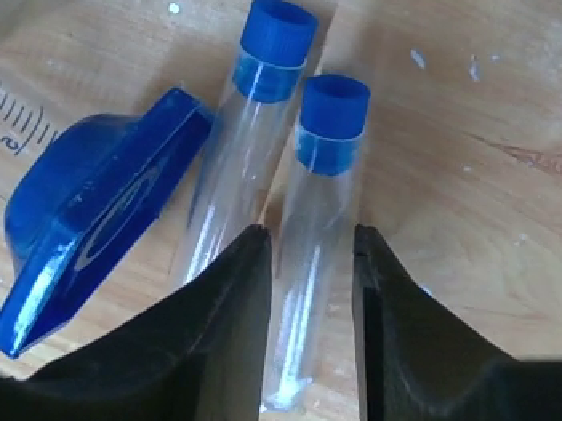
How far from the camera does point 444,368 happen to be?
0.074m

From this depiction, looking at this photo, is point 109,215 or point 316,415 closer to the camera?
point 109,215

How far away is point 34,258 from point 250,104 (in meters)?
0.048

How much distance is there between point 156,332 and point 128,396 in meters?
0.034

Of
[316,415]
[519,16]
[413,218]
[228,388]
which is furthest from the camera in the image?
[316,415]

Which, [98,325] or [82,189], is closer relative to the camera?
[82,189]

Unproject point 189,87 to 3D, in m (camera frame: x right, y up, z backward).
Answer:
(-0.018, 0.025, -0.141)

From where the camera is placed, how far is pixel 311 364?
17.0 centimetres

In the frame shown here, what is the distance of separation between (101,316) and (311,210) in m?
0.067

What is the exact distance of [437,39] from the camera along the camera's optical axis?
0.126m

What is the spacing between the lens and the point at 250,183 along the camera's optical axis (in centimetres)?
14.4

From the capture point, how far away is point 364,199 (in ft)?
0.478

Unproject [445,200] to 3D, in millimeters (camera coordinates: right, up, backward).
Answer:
(35, 2, -142)

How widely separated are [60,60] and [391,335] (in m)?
0.095

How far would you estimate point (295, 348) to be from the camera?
0.543ft

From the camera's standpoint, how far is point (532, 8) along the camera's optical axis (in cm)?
11.9

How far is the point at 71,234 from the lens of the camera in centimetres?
10.2

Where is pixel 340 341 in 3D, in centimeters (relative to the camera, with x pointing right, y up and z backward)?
(1.5, -3.1, -16.7)

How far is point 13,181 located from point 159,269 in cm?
3.8

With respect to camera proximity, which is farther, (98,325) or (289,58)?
(98,325)

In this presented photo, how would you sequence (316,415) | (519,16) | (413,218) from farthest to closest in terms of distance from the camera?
(316,415) > (413,218) > (519,16)

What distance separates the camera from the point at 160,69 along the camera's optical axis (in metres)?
0.141

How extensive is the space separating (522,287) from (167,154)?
8.3cm
